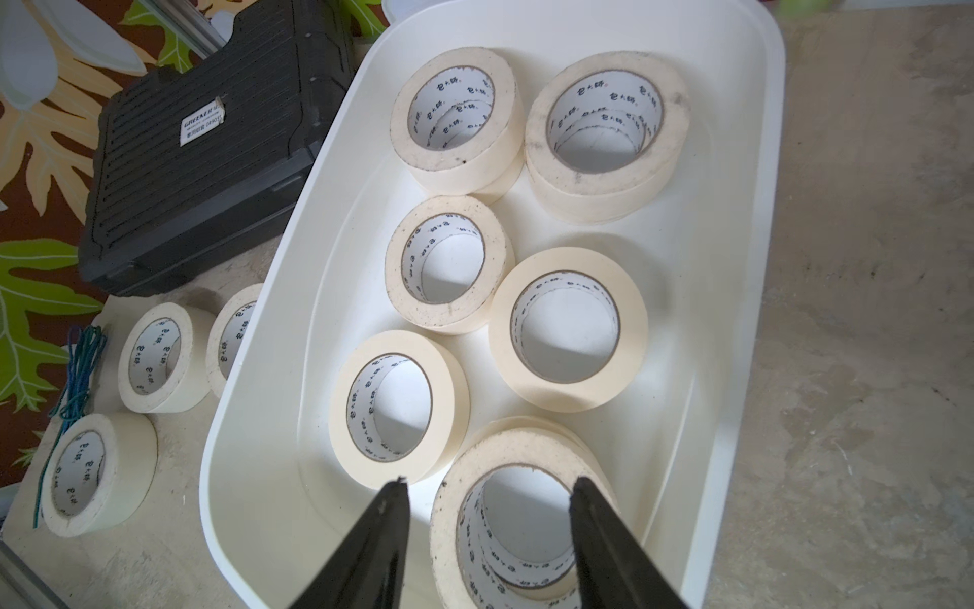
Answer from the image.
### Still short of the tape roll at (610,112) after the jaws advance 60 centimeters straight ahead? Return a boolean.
False

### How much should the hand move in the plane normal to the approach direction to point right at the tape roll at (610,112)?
The gripper should go 11.0 centimeters to the right and 9.4 centimeters up.

